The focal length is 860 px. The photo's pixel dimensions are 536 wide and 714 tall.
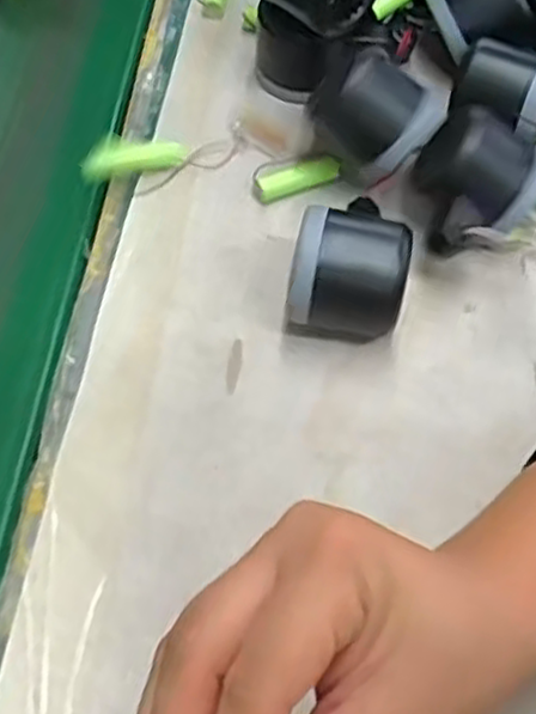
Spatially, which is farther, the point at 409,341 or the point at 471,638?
the point at 409,341

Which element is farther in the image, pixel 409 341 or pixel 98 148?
pixel 98 148

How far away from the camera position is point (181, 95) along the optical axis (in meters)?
0.536

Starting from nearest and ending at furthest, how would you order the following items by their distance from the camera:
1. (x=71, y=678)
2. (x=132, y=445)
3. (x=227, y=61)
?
(x=71, y=678), (x=132, y=445), (x=227, y=61)

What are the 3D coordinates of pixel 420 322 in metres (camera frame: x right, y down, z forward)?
(0.079, -0.018, 0.441)

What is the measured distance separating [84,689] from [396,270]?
0.724ft

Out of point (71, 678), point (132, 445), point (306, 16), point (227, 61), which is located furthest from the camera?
point (227, 61)

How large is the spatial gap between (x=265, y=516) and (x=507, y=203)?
20.2cm

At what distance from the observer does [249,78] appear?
546 millimetres

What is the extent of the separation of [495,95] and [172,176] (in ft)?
0.641

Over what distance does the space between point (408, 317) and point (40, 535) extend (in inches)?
7.91

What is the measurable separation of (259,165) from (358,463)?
194 mm

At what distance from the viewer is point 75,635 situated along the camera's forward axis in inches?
14.52

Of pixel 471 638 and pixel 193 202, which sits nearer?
pixel 471 638

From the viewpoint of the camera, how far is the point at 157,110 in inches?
21.12

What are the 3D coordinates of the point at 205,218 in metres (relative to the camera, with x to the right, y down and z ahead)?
(-0.035, -0.079, 0.486)

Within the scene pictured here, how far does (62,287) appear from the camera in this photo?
18.61 inches

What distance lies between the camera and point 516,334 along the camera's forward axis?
44.0 cm

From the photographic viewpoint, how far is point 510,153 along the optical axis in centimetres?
43.7

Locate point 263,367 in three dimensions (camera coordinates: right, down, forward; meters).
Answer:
(-0.002, 0.005, 0.428)

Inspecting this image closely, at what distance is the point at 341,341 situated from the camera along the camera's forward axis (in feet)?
1.430

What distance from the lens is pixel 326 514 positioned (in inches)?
9.77
